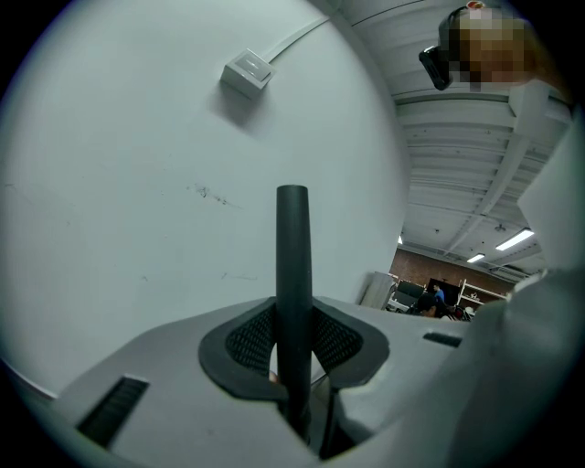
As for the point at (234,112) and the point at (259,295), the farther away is the point at (259,295).
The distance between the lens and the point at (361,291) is 93 cm.
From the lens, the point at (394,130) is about 88 cm away.
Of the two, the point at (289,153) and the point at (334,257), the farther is the point at (334,257).
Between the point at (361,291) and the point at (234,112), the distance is 117 cm.
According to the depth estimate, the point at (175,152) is 17 cm from the camera.
